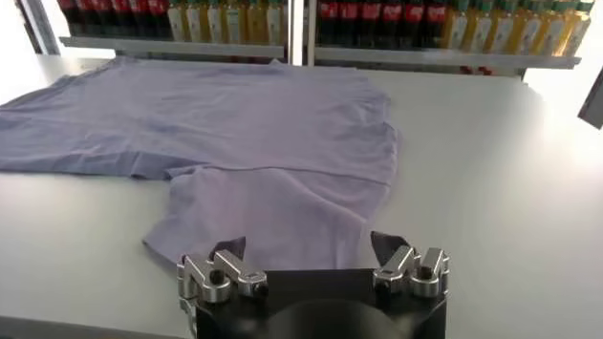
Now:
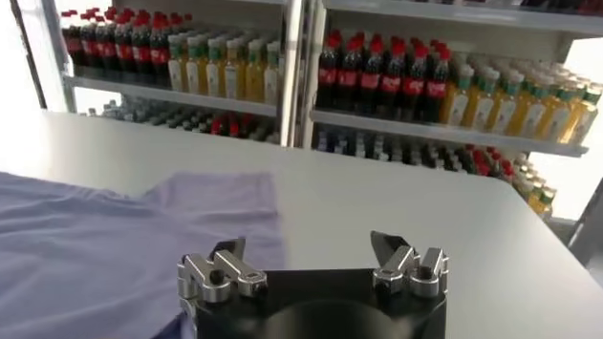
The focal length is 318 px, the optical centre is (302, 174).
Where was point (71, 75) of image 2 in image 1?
[67, 36]
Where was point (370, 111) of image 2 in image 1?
[373, 43]
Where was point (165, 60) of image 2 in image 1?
[164, 9]
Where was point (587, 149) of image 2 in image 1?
[579, 59]
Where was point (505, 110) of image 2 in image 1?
[502, 28]
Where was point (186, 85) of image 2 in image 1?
[188, 34]
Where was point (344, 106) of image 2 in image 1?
[347, 40]
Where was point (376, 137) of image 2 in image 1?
hidden
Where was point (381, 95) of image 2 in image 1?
[383, 26]
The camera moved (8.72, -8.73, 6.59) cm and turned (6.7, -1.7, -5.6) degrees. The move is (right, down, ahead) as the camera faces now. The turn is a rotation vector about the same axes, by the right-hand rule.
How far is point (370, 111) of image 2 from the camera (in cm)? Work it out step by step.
Same point in image 1: (373, 43)
Lens distortion: small
With the camera's turn undone = (373, 43) rotated by (-6.7, 1.7, 5.6) degrees = (390, 91)
Parallax in x = 390 - 370 = 20 px
Pixels from centre = 390 - 302 = 88 px
Depth = (focal length * move right - pixels from centre * move ahead) / parallax = (318 * 8.72 - 88 * 6.59) / 20 = (2772.96 - 579.92) / 20 = 2193.04 / 20 = 109.7 cm
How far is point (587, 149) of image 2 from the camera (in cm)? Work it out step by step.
Same point in image 1: (579, 59)
Lens distortion: small
With the camera's turn undone = (579, 59) rotated by (-6.7, 1.7, 5.6) degrees = (595, 124)
Parallax in y = 124 - 149 = -25 px
Pixels from centre = 124 - 174 = -50 px
Depth = (focal length * move down - pixels from centre * move ahead) / parallax = (318 * (-8.73) - (-50) * 6.59) / (-25) = (-2776.14 - (-329.5)) / (-25) = -2446.64 / (-25) = 97.9 cm
